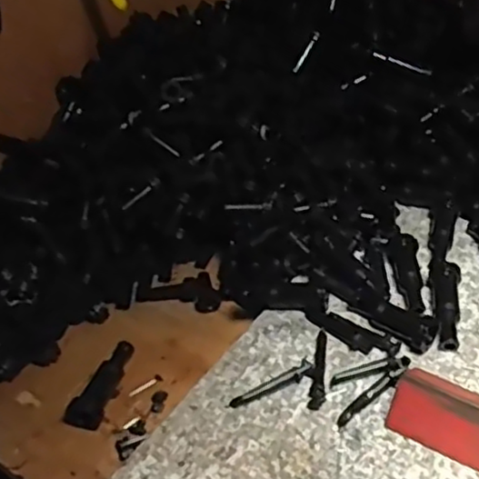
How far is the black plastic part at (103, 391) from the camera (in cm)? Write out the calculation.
Endpoints: (130, 343), (75, 427)
Physical size ≈ 7.2 cm
Apparent size = √((130 − 75)² + (427 − 343)²) = 100 px
Focal length ≈ 680 px
Distance from the camera = focal length × physical size ÷ apparent size = 680 × 7.2 ÷ 100 = 49.0 cm
